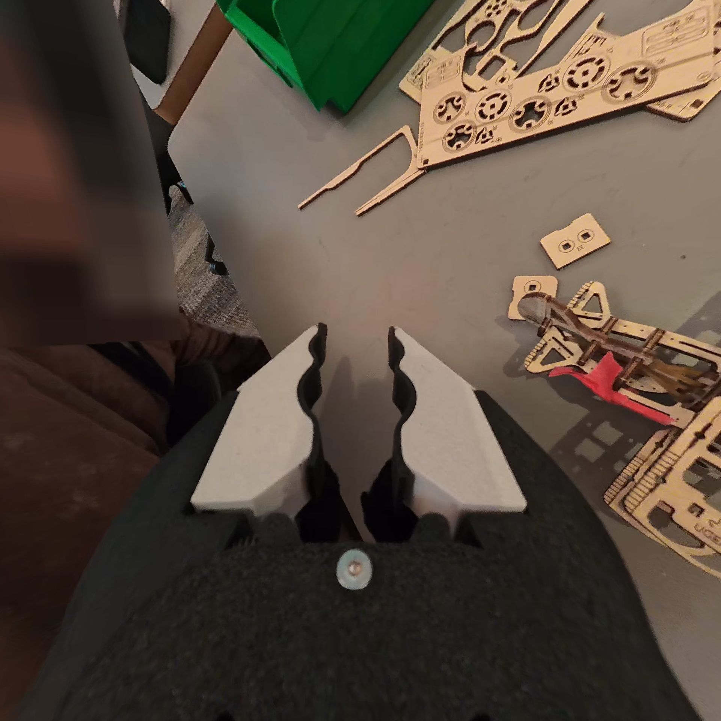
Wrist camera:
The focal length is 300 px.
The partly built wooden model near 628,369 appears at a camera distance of 13.8 cm.
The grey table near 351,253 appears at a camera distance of 27.7 cm.
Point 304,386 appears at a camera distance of 9.8 cm.
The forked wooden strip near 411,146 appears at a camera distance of 25.4 cm.
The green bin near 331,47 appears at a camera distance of 24.4 cm.
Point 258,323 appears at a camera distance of 32.7 cm.
